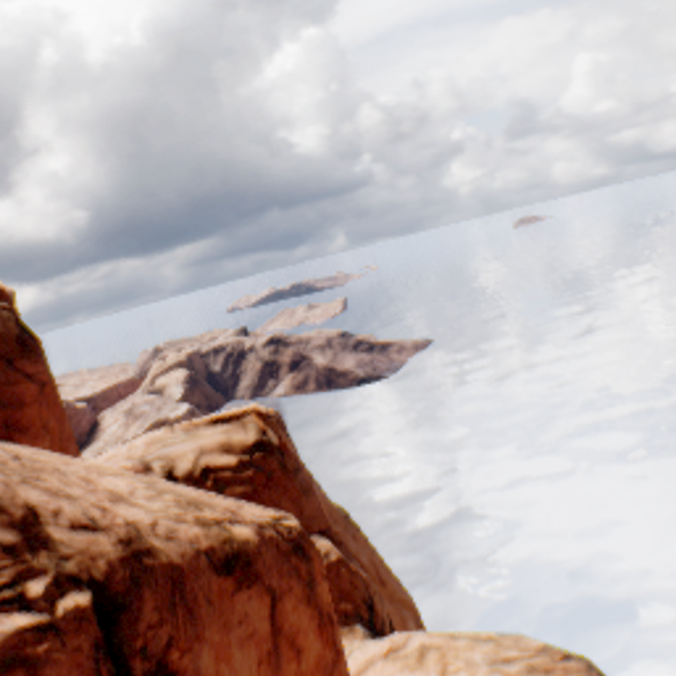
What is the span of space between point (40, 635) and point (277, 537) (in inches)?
292

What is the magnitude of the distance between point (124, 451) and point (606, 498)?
47.7 m

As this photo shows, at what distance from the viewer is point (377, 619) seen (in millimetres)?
36531

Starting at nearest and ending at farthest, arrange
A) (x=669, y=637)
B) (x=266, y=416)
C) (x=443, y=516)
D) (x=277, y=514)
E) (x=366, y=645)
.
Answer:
(x=277, y=514)
(x=366, y=645)
(x=266, y=416)
(x=669, y=637)
(x=443, y=516)

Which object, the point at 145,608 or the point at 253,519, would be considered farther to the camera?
the point at 253,519

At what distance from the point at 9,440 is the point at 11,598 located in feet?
31.6

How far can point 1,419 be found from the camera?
2044 cm

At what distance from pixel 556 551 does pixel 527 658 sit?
45614 millimetres

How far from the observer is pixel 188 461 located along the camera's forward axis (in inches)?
1485

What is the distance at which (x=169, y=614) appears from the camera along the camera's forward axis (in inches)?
566

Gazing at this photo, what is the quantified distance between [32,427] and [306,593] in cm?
800

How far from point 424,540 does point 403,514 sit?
271 inches

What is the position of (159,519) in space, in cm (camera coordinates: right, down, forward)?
(-333, 310, 1598)

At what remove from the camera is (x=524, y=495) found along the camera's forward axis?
262 ft

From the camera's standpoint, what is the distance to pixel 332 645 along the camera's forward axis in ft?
61.2

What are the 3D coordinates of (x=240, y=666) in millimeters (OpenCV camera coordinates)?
(-1779, 5231, 15575)

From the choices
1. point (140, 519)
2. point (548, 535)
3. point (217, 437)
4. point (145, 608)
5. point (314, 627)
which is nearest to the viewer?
point (145, 608)

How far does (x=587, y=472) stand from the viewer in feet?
268

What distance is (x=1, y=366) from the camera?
21454 mm

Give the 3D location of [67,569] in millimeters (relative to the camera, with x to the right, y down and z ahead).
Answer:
(-4056, 3255, 13032)

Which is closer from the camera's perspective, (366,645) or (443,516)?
(366,645)

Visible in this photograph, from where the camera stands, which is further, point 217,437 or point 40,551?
point 217,437

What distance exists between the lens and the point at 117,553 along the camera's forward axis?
14132 mm
